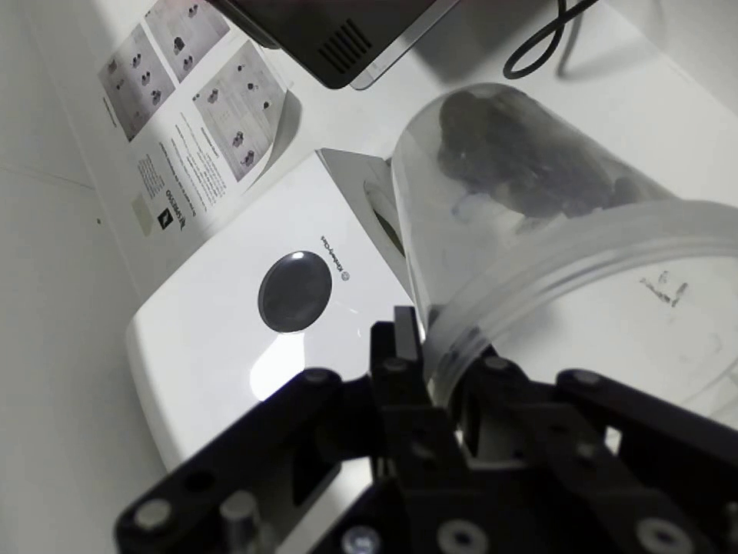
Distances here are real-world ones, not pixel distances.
Between the spot at column 111, row 175 and the spot at column 633, row 85, the distance is 0.730 m.
The range from the camera to the spot at column 730, row 157 is 0.467 m.
From where the picture was taken, the spot at column 183, row 217 is about 0.742 m away.
As the crow flies, the spot at column 183, row 217 to the spot at column 730, row 157 is 0.630 m.
